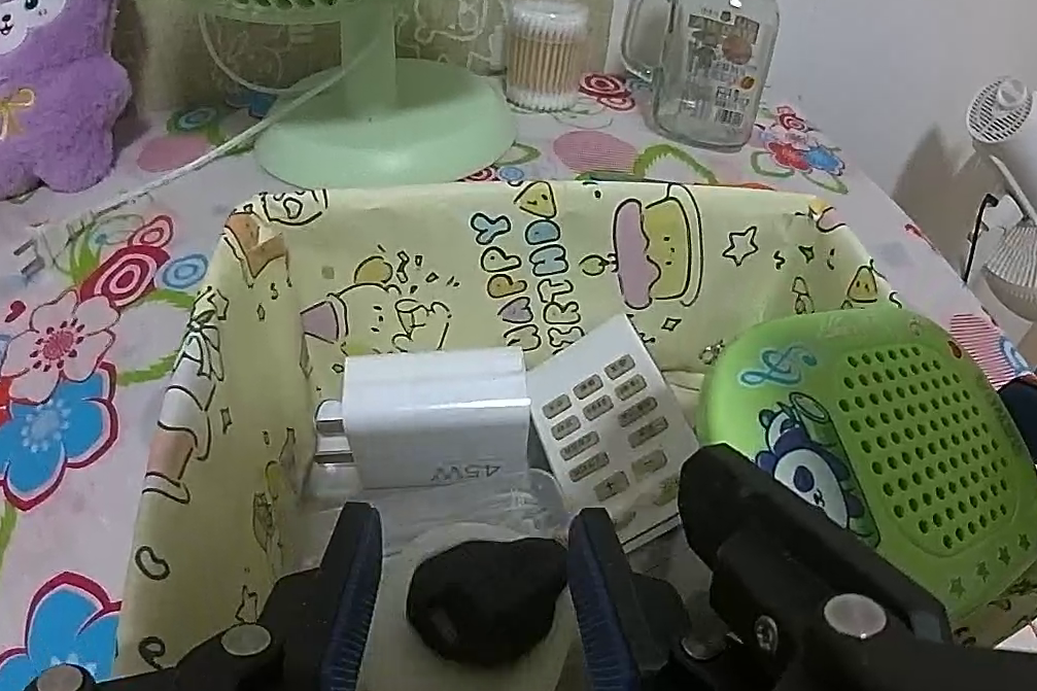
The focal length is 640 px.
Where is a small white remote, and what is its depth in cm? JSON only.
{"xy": [612, 426], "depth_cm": 18.8}
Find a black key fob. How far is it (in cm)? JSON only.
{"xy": [486, 599], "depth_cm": 11.1}
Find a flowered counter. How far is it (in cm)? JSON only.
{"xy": [29, 381], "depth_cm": 25.6}
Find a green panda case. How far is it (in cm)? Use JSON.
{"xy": [888, 451], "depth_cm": 10.2}
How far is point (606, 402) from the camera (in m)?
0.193
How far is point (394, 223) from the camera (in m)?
0.184
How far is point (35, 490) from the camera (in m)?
0.216
